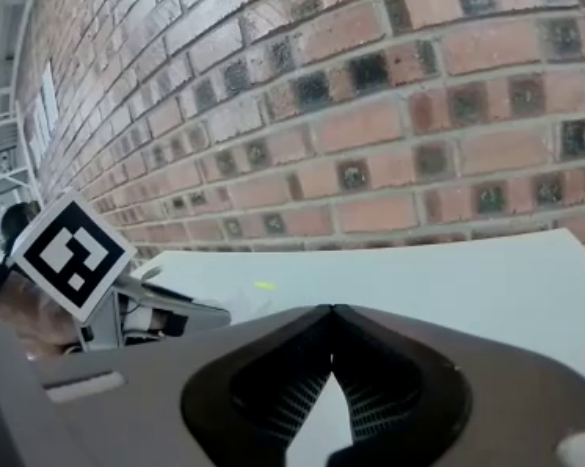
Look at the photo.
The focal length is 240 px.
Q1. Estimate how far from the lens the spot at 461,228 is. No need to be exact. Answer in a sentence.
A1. The estimated depth of the spot at 461,228 from the camera is 26 cm.

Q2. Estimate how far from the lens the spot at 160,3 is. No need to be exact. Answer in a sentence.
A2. The estimated depth of the spot at 160,3 from the camera is 30 cm.

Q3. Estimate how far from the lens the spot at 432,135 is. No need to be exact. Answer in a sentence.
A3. The estimated depth of the spot at 432,135 from the camera is 22 cm.

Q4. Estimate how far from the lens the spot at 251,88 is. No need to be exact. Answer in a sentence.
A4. The estimated depth of the spot at 251,88 from the camera is 30 cm.

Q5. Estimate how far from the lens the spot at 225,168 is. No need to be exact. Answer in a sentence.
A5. The estimated depth of the spot at 225,168 from the camera is 39 cm.

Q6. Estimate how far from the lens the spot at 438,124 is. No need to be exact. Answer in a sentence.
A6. The estimated depth of the spot at 438,124 from the camera is 21 cm.

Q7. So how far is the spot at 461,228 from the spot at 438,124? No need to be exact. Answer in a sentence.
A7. The actual distance between the spot at 461,228 and the spot at 438,124 is close to 14 cm.

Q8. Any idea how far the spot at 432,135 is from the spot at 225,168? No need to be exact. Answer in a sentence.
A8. The segment joining the spot at 432,135 and the spot at 225,168 has a length of 32 cm.

